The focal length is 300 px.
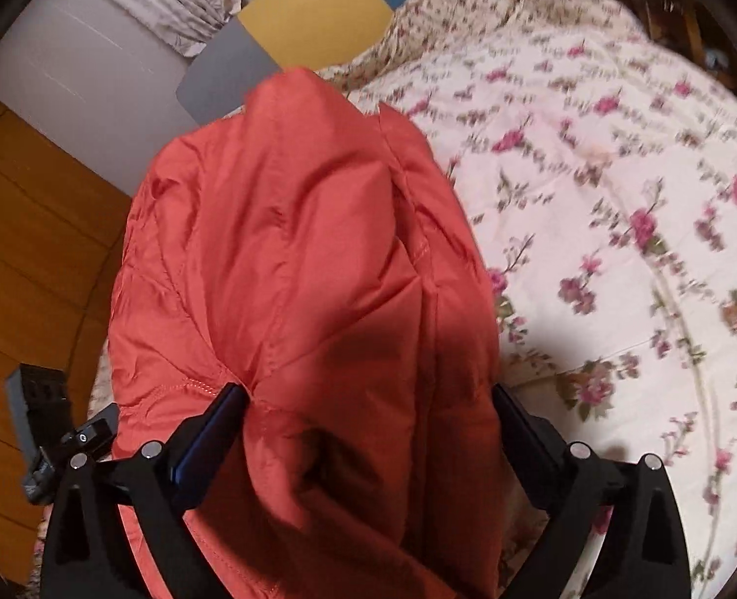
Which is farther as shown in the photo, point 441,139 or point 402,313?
point 441,139

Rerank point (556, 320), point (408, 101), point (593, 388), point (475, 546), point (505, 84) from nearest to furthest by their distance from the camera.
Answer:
point (475, 546)
point (593, 388)
point (556, 320)
point (505, 84)
point (408, 101)

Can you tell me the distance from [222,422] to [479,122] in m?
0.250

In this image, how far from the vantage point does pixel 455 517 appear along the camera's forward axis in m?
0.077

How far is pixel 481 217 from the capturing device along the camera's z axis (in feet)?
0.533

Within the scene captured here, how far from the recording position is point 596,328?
103 mm

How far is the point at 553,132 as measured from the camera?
154 mm

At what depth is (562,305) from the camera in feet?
0.383

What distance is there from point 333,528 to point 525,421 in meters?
0.065

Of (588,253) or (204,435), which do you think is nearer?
(204,435)

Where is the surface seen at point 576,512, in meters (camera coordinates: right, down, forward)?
(0.044, 0.044, 0.039)

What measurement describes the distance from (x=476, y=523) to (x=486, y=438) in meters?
0.031

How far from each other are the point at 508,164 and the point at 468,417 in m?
0.159

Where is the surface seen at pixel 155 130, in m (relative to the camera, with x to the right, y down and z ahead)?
(-1.062, -0.856, 1.044)

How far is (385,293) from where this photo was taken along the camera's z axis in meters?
0.089

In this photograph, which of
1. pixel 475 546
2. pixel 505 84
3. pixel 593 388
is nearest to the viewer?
pixel 475 546

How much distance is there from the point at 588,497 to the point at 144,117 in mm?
1745

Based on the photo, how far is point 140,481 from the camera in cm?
4.6

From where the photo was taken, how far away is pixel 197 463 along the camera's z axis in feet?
0.213

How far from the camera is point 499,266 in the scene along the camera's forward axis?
144mm

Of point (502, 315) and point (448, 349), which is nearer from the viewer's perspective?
point (448, 349)

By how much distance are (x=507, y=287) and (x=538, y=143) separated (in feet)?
0.364

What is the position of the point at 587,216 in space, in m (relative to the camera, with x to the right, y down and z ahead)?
(0.115, -0.044, 0.123)
